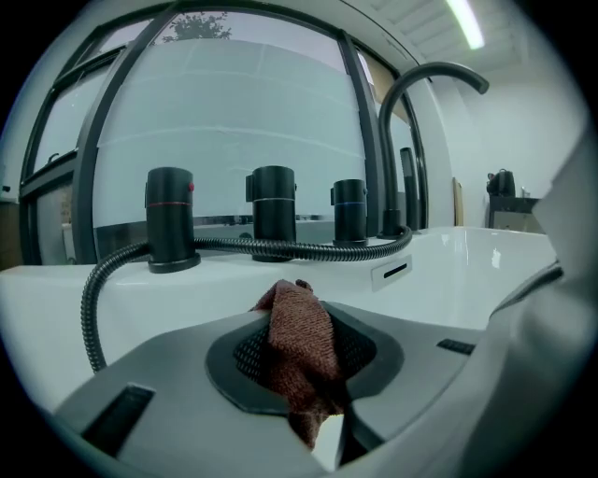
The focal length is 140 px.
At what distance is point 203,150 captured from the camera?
1.522ft

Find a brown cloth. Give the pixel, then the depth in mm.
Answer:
[300, 353], 59 mm

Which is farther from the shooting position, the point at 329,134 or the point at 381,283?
the point at 329,134

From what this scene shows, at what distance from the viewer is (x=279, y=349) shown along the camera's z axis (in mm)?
61

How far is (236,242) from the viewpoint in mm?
111

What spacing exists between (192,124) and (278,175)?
0.700 meters

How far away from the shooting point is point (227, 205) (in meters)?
0.542

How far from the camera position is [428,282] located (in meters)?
0.214

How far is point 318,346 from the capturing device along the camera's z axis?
0.062 m

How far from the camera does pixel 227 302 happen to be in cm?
8.2

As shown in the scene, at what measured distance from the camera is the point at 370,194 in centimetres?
86.7

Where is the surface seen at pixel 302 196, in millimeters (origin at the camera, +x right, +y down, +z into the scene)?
(6, -204, 681)

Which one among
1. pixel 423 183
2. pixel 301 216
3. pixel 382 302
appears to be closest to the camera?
pixel 382 302

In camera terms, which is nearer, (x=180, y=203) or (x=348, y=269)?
(x=180, y=203)

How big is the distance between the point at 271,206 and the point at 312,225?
0.623 m

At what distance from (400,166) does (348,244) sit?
1333 mm

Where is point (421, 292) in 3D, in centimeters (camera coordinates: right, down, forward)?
(21.6, 9.8, 19.7)

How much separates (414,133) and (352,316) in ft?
6.738
